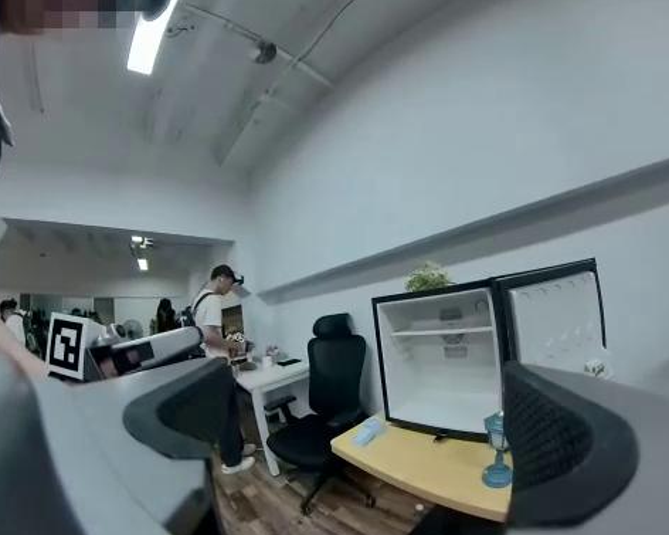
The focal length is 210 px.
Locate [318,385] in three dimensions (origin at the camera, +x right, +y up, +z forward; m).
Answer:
(-0.136, -0.888, 1.511)

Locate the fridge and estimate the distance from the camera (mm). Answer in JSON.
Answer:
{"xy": [441, 362], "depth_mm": 743}

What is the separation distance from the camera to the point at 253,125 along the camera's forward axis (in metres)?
2.101

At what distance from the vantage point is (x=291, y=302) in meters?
2.146

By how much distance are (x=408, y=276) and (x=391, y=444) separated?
0.884 meters

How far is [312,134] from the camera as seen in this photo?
6.016 ft

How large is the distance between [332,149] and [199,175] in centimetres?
191.8

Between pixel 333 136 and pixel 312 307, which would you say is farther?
pixel 312 307

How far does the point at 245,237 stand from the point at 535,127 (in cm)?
294.5

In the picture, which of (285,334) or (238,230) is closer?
(285,334)

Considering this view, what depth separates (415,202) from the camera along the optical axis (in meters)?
1.072

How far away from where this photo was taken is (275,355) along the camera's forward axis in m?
2.067

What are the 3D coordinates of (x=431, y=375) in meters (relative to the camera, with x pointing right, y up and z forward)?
(0.388, -0.444, 0.767)

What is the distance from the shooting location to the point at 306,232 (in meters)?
1.795

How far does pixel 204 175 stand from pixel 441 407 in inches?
128.17

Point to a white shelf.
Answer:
(441,331)

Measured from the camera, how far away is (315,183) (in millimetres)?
1748

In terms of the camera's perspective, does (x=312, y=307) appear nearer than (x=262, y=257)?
Yes

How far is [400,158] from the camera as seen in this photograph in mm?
1152
